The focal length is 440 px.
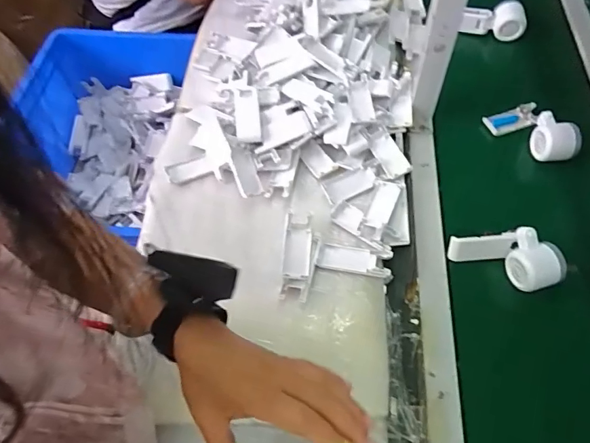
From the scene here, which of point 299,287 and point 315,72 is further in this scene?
point 315,72

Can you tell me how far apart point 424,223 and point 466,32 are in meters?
0.480

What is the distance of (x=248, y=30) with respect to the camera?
87.7cm

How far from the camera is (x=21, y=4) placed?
1268mm

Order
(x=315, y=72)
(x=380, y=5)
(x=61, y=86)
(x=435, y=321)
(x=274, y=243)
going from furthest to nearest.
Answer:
1. (x=61, y=86)
2. (x=380, y=5)
3. (x=315, y=72)
4. (x=274, y=243)
5. (x=435, y=321)

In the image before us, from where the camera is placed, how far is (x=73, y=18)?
1.309 m

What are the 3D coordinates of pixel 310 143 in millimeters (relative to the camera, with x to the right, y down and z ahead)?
(25, -128, 729)

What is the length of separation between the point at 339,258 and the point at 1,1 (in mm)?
1275

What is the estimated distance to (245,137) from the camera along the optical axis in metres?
0.705

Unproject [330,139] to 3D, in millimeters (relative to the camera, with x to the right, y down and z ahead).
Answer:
(57, -131, 710)

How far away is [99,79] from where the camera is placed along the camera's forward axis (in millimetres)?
1060

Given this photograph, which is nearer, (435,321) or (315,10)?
(435,321)

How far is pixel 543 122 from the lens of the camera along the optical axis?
0.703 m

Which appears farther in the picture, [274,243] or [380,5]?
[380,5]

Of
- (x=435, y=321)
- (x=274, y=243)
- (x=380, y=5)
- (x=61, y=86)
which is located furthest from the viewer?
(x=61, y=86)

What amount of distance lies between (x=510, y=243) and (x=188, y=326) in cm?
46.6

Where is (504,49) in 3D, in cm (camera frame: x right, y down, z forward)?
(41.9, -34.4, 87.7)

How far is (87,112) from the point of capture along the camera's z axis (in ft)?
3.500

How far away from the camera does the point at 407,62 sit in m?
0.842

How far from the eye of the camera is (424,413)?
52.3 centimetres

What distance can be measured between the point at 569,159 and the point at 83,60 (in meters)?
1.028

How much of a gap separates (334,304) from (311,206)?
0.160 meters

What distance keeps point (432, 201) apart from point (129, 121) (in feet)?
2.441
